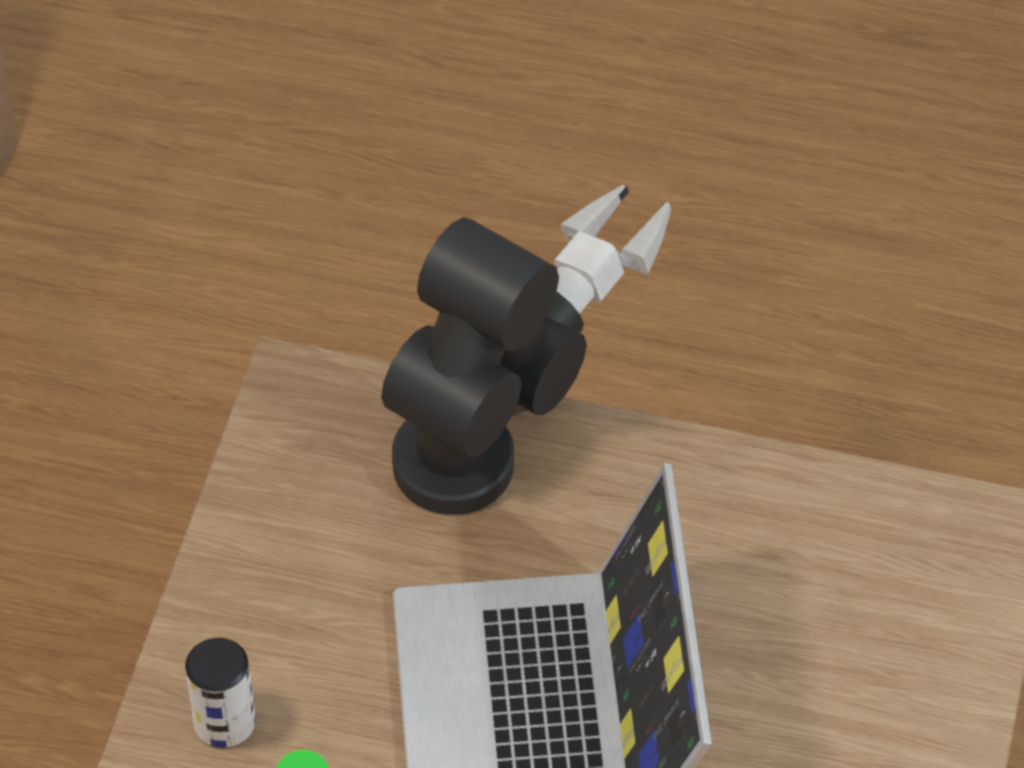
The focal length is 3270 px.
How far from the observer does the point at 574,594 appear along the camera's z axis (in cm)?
357.6

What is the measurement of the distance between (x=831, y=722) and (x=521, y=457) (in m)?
0.481

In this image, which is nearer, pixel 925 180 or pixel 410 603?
pixel 410 603

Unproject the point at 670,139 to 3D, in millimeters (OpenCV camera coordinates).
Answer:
(233, -359, 4797)

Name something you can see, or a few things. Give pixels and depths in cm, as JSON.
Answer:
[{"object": "laptop", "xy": [560, 661], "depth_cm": 352.4}]

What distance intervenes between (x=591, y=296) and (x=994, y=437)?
954 millimetres

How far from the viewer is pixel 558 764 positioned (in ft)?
11.308

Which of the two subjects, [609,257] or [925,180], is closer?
[609,257]

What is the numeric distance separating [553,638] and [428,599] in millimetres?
145

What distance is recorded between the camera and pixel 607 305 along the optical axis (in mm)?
4611

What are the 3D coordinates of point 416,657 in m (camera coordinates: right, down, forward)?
(-0.103, 0.295, 3.528)

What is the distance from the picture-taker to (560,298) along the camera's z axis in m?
3.684

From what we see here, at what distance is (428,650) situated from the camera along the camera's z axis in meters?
3.533

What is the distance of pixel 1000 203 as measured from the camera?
185.91 inches

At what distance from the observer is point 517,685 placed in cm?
350.5

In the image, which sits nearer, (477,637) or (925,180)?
(477,637)

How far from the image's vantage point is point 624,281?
4637 mm

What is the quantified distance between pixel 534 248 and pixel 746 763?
136.7cm
